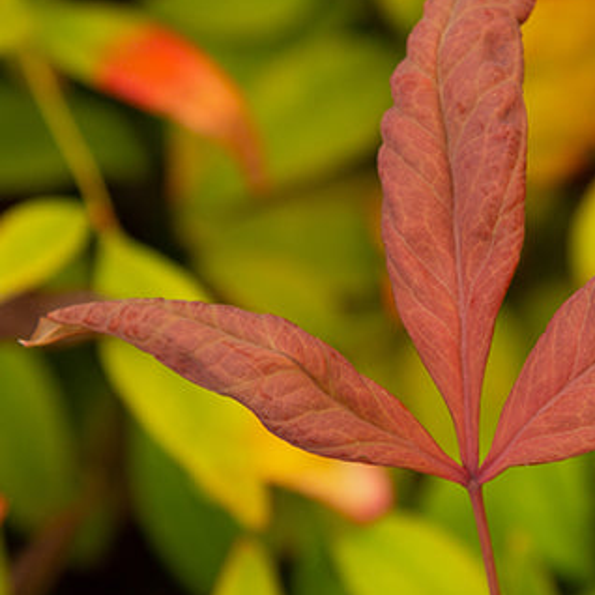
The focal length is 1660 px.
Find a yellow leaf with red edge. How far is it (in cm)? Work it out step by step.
Location: (150, 72)
Endpoints: (42, 8), (261, 146)
Size in the image = sqrt((261 - 42)^2 + (146 - 8)^2) = 259 px
True size ≈ 3.5 cm
Distance from the camera = focal length * true size / size in the image = 1660 * 3.5 / 259 = 22.4 cm
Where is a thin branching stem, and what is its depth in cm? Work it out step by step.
Location: (68, 139)
Endpoints: (27, 51), (111, 229)
Size in the image = sqrt((111 - 27)^2 + (229 - 51)^2) = 197 px
True size ≈ 2.7 cm
Distance from the camera = focal length * true size / size in the image = 1660 * 2.7 / 197 = 22.8 cm
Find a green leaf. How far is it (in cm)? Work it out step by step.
Location: (171, 395)
Endpoints: (103, 238), (246, 522)
Size in the image = sqrt((246 - 103)^2 + (522 - 238)^2) = 318 px
True size ≈ 3.9 cm
Distance from the camera = focal length * true size / size in the image = 1660 * 3.9 / 318 = 20.4 cm
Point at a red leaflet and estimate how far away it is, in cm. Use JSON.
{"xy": [457, 178], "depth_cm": 15.0}
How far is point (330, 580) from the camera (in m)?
0.229
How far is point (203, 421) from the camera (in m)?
0.203
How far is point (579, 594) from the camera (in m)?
0.228
